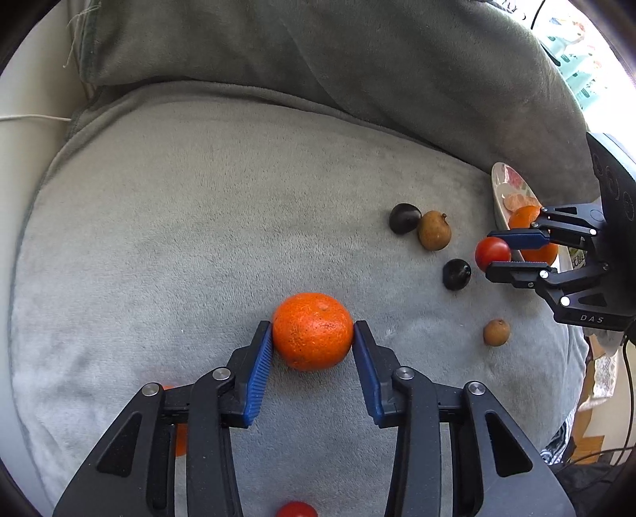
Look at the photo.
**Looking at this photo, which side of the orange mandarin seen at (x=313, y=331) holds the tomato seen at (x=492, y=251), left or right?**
right

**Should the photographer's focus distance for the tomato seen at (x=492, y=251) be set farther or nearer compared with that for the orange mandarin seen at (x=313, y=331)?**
farther

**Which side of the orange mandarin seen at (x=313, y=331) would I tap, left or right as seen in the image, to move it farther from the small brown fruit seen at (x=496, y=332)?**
right

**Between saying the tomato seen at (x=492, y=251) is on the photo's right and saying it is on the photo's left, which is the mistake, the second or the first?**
the second

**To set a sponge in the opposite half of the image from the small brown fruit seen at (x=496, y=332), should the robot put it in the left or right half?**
left

